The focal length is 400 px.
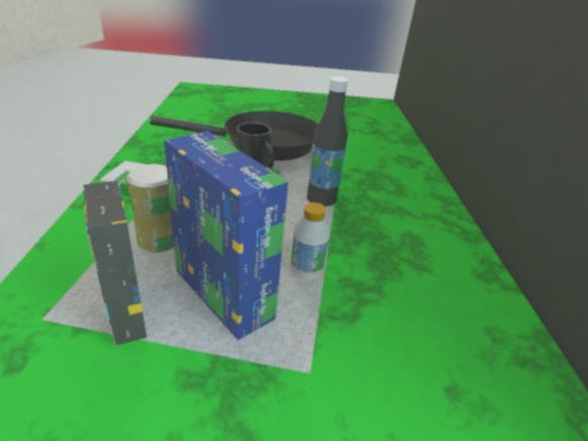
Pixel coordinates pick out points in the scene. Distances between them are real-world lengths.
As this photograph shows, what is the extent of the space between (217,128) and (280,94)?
492 mm

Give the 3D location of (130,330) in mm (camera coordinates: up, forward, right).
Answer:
(-128, 463, -191)

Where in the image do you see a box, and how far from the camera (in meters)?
[113, 260], 0.405 meters

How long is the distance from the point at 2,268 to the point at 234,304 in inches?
61.99

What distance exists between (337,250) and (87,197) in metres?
0.39

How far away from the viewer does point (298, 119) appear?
1066 millimetres

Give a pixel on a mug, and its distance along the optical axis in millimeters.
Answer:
[256,143], 801 millimeters

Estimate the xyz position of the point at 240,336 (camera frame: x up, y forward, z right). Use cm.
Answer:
(-14.1, 48.9, -6.6)

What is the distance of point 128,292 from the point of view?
0.43 metres

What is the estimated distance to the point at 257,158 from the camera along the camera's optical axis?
0.82m

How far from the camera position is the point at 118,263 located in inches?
16.11

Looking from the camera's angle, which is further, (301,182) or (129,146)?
(129,146)

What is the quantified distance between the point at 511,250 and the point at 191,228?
1.668 ft

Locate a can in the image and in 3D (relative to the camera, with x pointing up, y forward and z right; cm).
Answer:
[151,207], at (1.8, 56.7, -20.3)

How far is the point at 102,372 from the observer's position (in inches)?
17.24

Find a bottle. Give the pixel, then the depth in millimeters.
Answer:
[310,243], 558 millimeters

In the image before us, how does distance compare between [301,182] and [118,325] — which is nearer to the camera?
[118,325]

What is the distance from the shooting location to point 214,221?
437 millimetres

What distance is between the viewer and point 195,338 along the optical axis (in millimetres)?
489

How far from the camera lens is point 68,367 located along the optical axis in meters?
0.44

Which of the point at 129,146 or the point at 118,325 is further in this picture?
the point at 129,146
